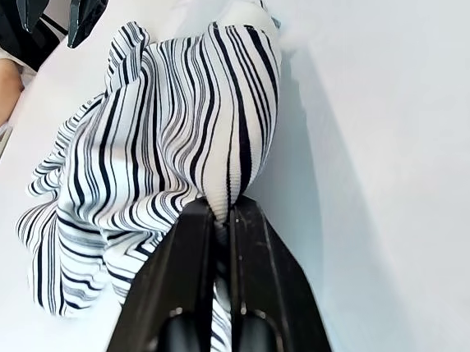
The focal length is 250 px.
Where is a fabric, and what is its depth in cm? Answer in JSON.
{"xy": [114, 188], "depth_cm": 12.2}
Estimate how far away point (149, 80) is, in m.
0.184
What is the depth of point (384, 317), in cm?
9.3
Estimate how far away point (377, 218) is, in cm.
10.5
